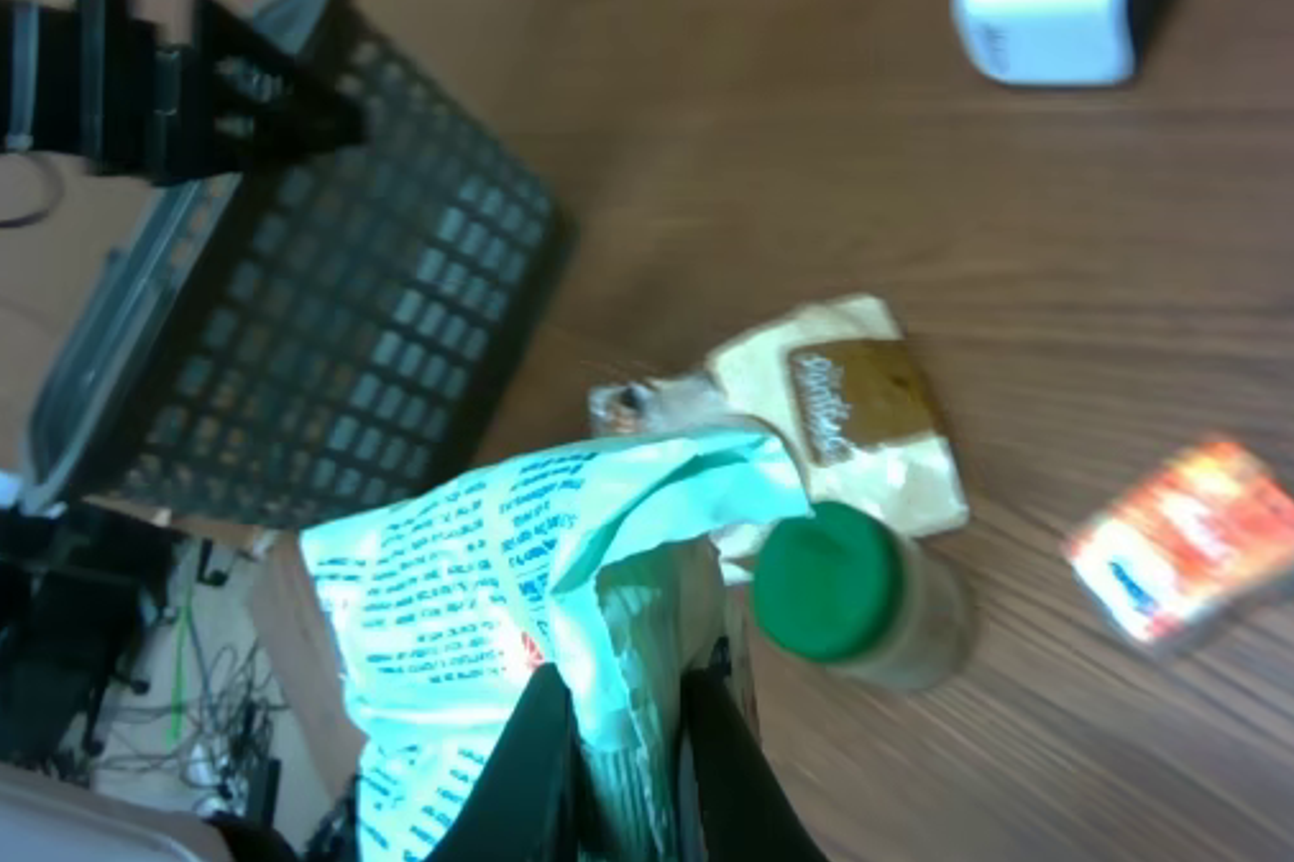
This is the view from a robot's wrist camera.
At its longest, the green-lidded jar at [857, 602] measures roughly 100 mm.
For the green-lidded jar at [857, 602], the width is 59 mm.
